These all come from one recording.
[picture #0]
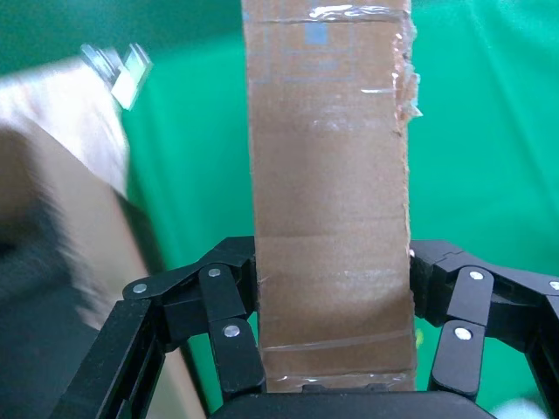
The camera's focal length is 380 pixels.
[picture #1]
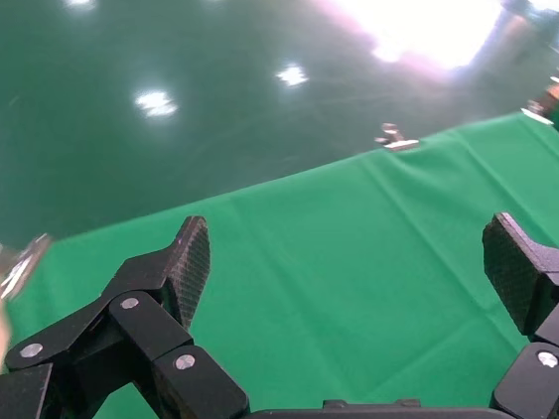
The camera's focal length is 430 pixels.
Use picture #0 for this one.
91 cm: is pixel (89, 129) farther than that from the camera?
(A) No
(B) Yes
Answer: A
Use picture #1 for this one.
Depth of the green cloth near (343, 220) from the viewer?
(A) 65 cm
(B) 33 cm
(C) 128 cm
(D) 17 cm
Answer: A
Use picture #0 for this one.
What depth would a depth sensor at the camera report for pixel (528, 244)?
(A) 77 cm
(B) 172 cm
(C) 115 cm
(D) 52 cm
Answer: D
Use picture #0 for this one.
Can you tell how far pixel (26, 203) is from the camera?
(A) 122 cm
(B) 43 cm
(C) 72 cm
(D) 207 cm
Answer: B
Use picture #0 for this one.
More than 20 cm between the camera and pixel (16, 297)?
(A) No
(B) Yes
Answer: B
